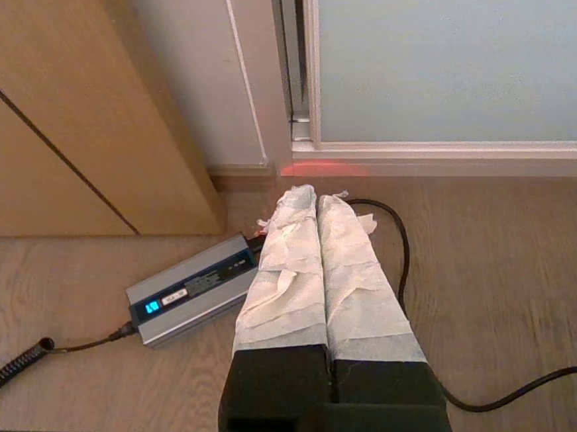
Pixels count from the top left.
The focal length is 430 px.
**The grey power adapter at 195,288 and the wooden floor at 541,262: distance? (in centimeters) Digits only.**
58.8

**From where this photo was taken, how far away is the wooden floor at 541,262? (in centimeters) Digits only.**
74.5

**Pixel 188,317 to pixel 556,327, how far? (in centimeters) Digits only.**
59.1

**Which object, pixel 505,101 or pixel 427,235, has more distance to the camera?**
pixel 427,235

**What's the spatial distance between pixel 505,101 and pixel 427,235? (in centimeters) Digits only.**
25.0

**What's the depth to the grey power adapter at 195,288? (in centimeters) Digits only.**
70.7

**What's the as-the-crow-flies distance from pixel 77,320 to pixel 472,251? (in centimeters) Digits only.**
71.2

